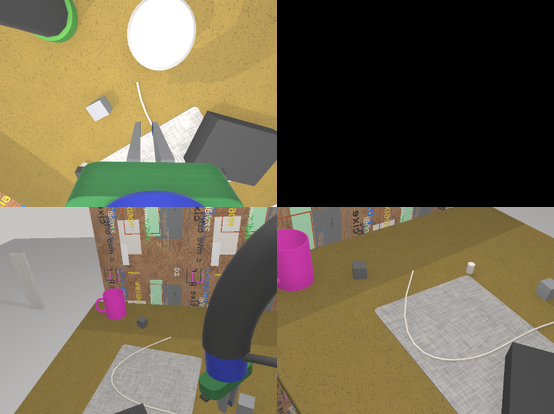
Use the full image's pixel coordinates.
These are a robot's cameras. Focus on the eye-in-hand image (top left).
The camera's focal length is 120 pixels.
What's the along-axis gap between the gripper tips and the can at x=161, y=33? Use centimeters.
0.9 centimeters
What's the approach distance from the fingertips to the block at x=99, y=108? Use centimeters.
6.7 centimeters
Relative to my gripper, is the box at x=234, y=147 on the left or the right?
right
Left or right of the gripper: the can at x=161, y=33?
right
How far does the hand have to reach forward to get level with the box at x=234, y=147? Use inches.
1.7 inches
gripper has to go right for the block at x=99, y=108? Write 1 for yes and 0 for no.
0
